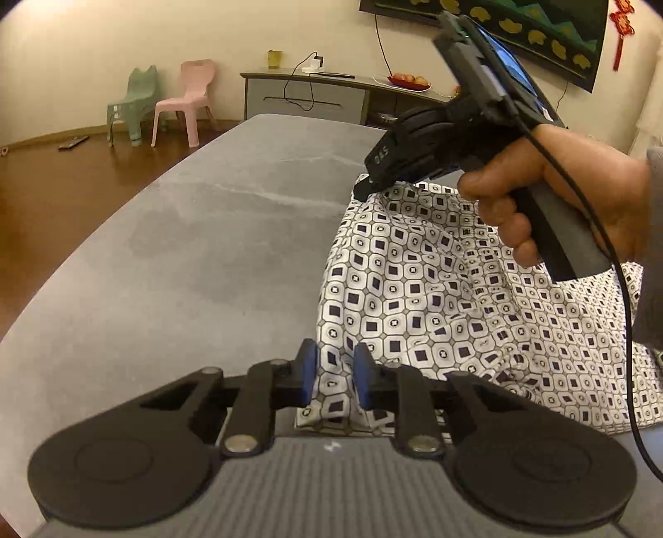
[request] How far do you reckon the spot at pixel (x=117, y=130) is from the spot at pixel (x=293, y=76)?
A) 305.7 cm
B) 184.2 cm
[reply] B
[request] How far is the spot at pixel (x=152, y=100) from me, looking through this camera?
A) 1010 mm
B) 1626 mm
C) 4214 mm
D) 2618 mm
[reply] B
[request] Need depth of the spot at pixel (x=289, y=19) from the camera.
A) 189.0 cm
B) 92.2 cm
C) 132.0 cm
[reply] C
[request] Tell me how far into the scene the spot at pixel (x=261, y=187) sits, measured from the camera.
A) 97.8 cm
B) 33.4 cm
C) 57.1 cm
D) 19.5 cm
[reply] B
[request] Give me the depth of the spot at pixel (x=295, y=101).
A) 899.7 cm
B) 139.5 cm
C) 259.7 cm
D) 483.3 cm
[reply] B
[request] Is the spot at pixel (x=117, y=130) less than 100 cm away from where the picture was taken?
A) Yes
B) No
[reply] B
